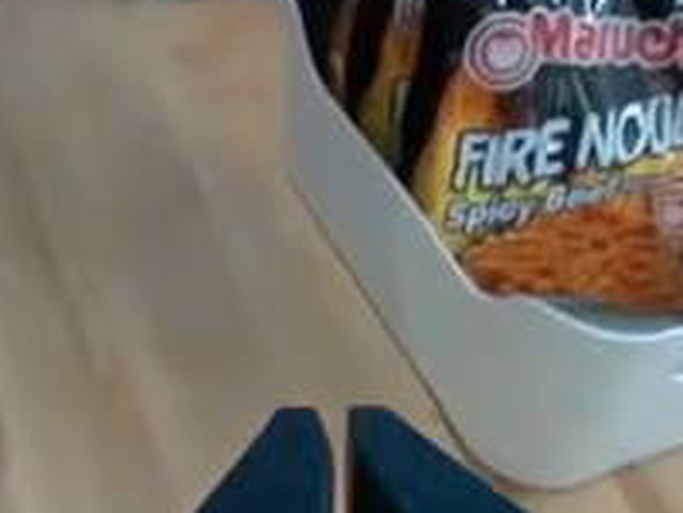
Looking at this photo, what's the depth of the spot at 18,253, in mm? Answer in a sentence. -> In this image, the depth of the spot at 18,253 is roughly 382 millimetres.
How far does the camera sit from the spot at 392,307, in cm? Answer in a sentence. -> The spot at 392,307 appears at a camera distance of 37.3 centimetres.
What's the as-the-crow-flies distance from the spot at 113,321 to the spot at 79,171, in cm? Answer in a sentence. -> The direct distance between the spot at 113,321 and the spot at 79,171 works out to 7.8 centimetres.
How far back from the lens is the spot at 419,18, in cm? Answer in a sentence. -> Relative to the camera, the spot at 419,18 sits at a depth of 34.7 centimetres.
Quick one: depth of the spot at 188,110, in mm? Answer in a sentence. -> Along the camera's viewing axis, the spot at 188,110 is 453 millimetres out.
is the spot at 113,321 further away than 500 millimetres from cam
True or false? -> false
